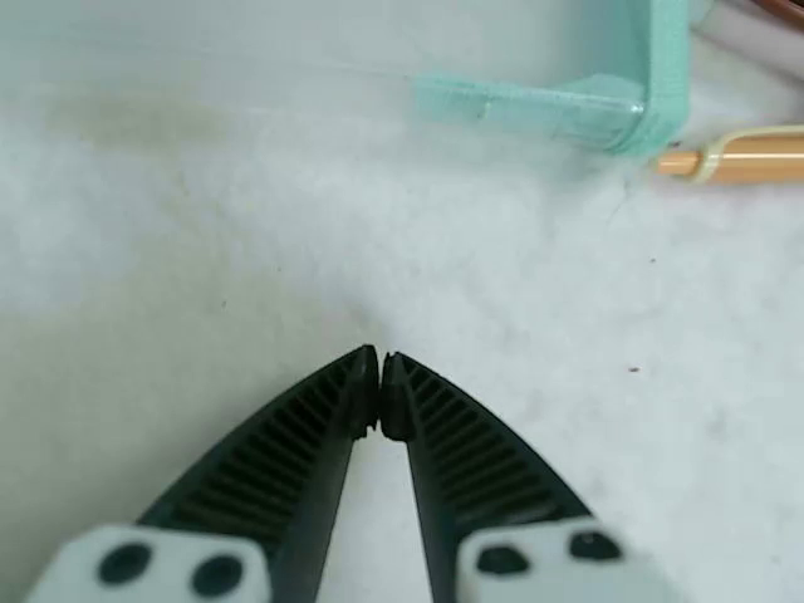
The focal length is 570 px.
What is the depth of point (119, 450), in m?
0.174
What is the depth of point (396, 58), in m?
0.190
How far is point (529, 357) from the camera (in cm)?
18.5
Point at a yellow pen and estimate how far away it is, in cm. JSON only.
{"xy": [741, 157], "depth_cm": 17.8}
